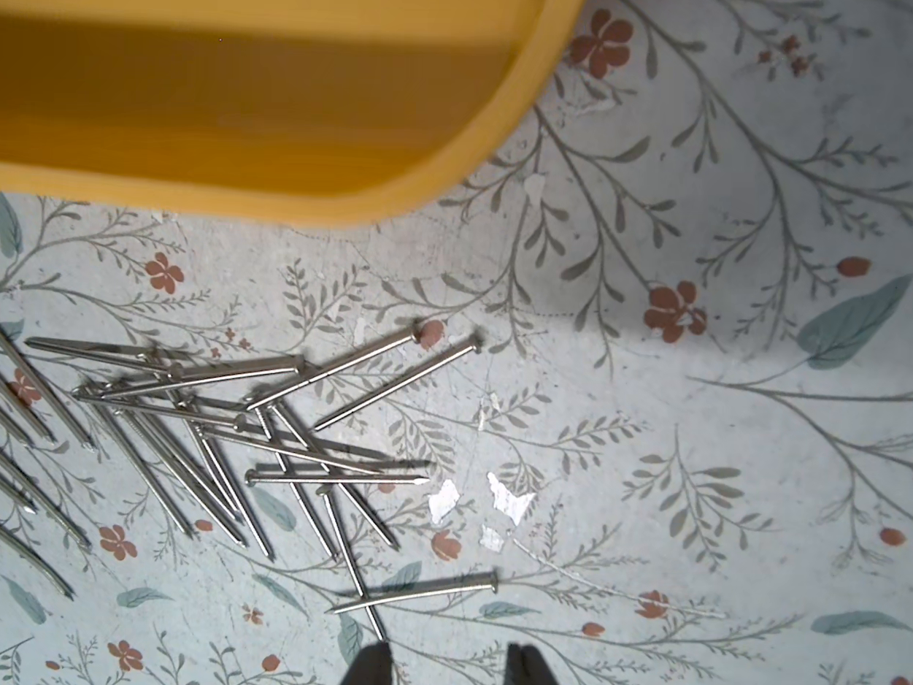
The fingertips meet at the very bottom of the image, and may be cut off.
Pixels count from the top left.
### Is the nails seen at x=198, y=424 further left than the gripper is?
Yes

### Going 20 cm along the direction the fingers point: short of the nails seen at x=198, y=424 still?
No

